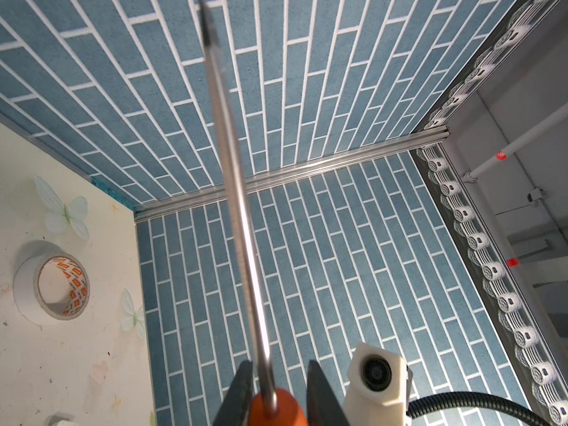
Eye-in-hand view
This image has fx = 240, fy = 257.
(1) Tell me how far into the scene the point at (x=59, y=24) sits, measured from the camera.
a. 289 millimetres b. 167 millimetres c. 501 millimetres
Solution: a
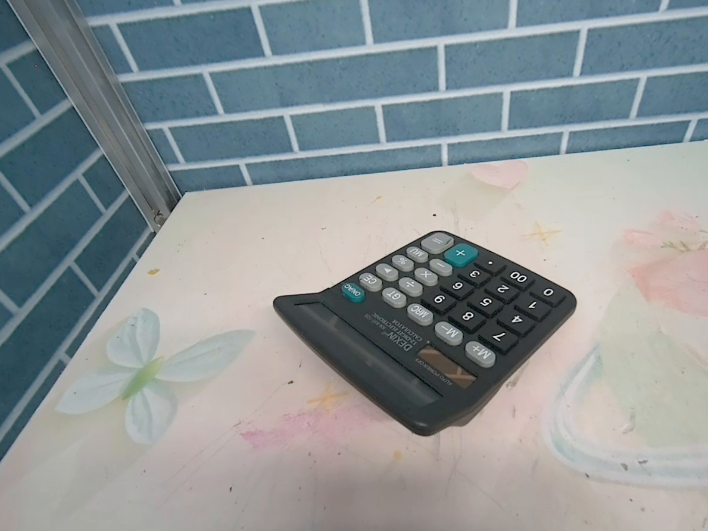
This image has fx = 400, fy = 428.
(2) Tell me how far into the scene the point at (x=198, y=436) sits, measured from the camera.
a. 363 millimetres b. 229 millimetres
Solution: b
